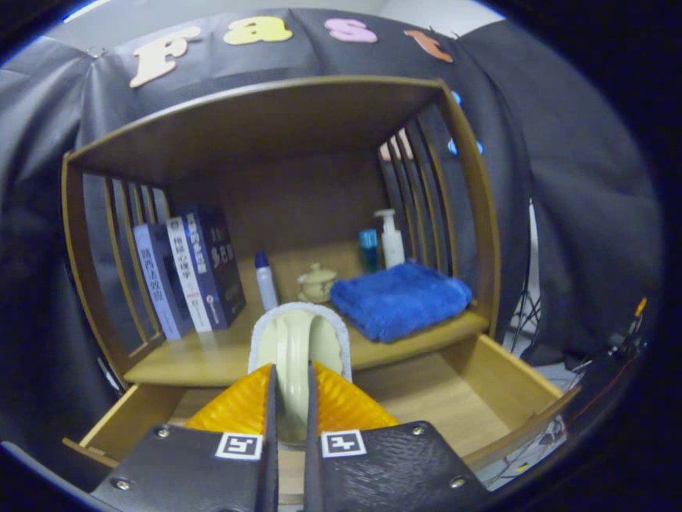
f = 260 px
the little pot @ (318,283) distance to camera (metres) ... 0.49
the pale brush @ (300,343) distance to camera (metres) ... 0.14
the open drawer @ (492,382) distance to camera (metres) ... 0.26
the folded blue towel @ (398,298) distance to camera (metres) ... 0.33
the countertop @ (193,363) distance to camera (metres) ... 0.29
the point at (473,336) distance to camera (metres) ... 0.32
